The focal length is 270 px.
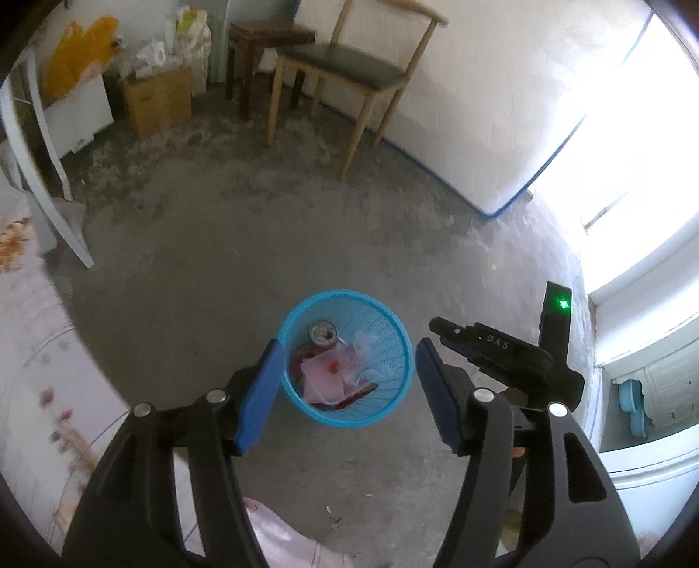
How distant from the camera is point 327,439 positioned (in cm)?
56.0

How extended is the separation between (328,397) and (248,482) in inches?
12.02

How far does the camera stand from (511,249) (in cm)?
111.3

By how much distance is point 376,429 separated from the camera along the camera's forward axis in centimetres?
60.2

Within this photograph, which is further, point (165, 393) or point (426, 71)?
point (426, 71)

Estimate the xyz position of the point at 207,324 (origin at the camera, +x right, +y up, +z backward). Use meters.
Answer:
(-0.364, -0.118, -0.605)

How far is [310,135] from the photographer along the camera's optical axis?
3.473 feet

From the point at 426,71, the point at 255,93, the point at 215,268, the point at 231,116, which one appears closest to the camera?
the point at 215,268

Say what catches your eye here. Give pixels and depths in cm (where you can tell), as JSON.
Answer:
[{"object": "orange bag", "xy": [75, 61]}, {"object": "red can", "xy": [322, 335], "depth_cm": 55.0}, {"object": "round blue mesh basket", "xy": [392, 331]}, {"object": "small orange scrap", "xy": [334, 366], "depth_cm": 54.4}, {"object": "wooden chair", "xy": [349, 69], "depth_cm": 63.1}, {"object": "cardboard box", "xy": [157, 100], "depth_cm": 70.9}]

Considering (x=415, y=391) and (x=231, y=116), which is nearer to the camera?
(x=415, y=391)

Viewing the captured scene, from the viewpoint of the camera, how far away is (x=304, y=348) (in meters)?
0.57

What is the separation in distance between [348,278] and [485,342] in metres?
0.59

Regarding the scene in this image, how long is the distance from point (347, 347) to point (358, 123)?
660 millimetres

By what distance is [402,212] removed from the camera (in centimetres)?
98.3

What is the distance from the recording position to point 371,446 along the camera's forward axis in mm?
578

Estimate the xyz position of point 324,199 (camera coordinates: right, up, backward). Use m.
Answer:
(-0.093, 0.273, -0.901)

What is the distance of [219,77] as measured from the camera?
3.352 feet

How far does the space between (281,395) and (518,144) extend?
1230 millimetres
